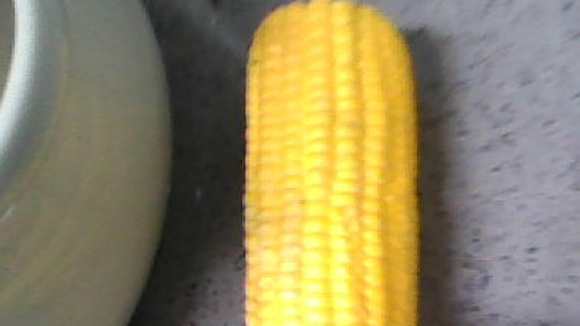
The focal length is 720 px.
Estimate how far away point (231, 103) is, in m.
0.26
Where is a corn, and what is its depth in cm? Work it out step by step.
Location: (331, 200)
Opposite edges: (248, 279), (416, 276)
Span in the image = √((416 − 248)² + (279 − 276)²) = 168 px
Physical span ≈ 4.6 cm
Depth = focal length × physical span ÷ span in the image = 720 × 4.6 ÷ 168 = 19.7 cm
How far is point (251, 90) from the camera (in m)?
0.20
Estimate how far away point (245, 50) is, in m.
0.26
